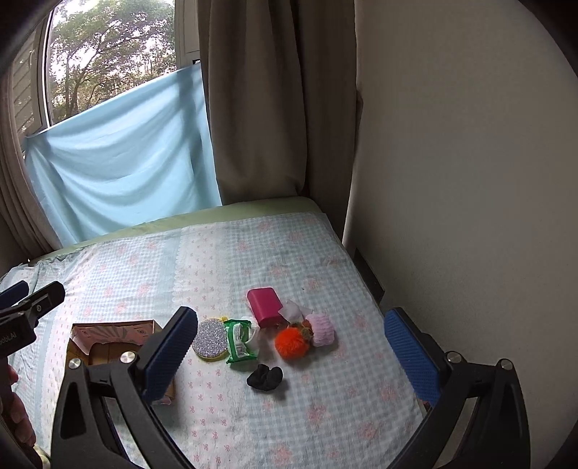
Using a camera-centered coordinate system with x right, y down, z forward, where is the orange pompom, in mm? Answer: (5, 201, 435)
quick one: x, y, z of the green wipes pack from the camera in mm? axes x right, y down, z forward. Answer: (-105, 201, 438)
